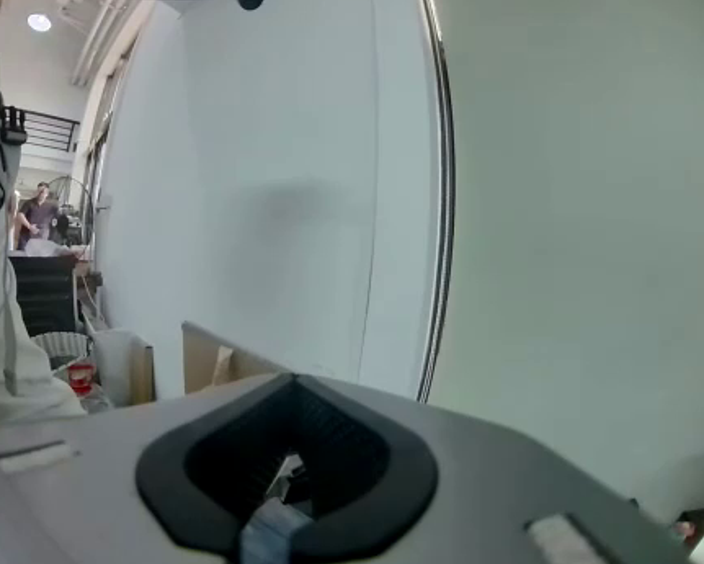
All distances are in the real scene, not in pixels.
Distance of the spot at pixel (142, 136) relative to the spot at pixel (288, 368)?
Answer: ~1394 millimetres
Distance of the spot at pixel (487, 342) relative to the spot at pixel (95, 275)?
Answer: ~2316 millimetres
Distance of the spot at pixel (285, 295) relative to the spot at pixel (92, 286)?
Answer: ~1961 millimetres
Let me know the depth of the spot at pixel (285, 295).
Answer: ~550 millimetres
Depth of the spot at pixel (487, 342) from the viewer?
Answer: ~545 millimetres
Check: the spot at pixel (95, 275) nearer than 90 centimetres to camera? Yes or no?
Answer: no
